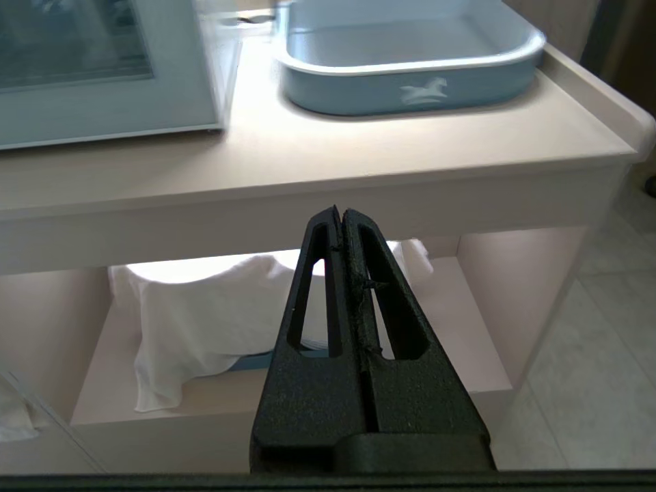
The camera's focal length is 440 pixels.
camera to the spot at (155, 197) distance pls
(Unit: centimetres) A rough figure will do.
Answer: Looks like 46 cm.
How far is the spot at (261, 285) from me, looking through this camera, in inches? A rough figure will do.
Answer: The camera is 29 in from the spot at (261, 285).
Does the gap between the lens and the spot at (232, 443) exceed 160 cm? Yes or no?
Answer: No
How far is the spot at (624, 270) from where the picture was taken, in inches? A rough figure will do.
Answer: About 62 in from the camera.
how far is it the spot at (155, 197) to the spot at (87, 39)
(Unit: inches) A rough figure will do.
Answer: Roughly 7 in in a straight line.
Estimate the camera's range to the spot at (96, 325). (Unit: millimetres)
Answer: It's 914 mm away.
